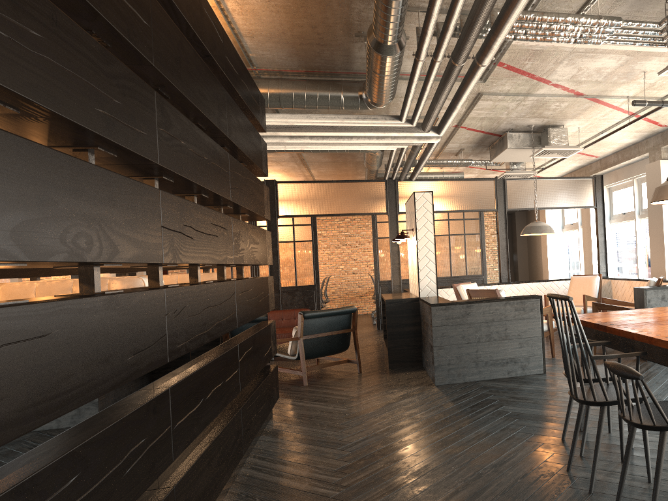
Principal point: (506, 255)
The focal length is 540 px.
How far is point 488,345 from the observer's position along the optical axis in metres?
5.60

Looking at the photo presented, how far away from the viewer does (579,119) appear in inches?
295

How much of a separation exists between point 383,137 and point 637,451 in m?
4.60

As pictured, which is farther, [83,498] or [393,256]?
[393,256]

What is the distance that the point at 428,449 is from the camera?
3.62 meters

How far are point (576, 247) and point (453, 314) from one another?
822 centimetres

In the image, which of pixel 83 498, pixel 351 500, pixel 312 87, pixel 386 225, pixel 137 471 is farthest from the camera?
pixel 386 225

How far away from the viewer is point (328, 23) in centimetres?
413

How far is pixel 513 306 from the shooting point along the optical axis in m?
5.68

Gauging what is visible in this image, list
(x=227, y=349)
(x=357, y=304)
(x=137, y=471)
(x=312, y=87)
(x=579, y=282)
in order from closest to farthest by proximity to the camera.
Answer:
(x=137, y=471), (x=227, y=349), (x=312, y=87), (x=579, y=282), (x=357, y=304)

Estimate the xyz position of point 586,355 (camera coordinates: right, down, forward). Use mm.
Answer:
(480, 588, 3217)

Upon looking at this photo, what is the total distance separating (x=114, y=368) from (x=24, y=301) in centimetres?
38

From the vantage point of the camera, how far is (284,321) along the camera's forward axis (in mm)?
8333

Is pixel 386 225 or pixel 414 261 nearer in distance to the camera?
pixel 414 261

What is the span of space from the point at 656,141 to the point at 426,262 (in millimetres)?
4472

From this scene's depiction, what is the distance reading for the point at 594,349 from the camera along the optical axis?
6771 mm

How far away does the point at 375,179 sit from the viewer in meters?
9.39

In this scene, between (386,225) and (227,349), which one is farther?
(386,225)

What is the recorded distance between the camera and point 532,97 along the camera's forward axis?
249 inches

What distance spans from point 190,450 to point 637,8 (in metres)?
4.06

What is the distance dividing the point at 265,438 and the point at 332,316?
87.9 inches

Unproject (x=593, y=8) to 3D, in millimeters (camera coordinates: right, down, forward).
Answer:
(656, -1876, 4120)

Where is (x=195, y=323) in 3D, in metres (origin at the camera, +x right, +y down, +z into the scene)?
(-1.42, 0.31, 2.47)
